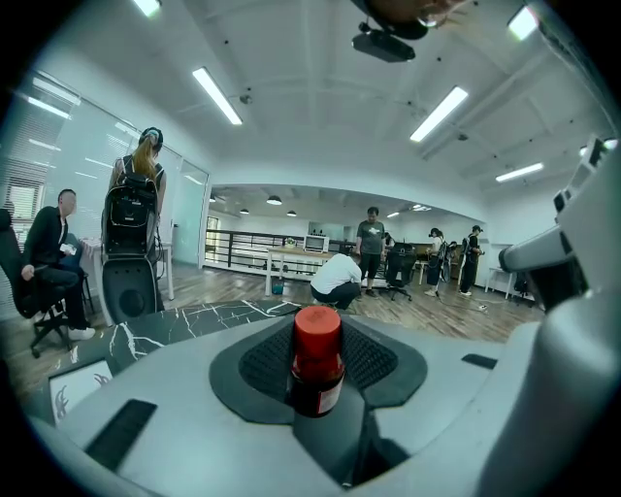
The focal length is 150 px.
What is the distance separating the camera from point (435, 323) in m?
1.587

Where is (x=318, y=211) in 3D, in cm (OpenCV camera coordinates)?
(15.5, -124.4, 496.9)

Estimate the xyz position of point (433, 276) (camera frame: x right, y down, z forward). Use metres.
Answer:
(2.717, 0.666, 2.785)

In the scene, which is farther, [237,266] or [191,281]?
[237,266]

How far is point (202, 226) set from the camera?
117.64 inches

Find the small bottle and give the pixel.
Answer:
(317,362)

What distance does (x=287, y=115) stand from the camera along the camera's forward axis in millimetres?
2562

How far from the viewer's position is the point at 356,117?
248.4 cm

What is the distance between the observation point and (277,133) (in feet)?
9.758

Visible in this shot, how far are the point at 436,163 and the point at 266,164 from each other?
440.5 centimetres

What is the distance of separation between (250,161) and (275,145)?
696 mm

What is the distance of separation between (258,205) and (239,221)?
3.050 ft

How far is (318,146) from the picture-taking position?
9.826ft

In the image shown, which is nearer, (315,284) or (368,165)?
(315,284)

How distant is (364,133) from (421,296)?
397.9 cm

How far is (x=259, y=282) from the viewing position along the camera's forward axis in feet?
9.020

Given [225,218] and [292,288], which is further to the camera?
[225,218]

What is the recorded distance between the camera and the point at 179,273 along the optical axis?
240.0 cm
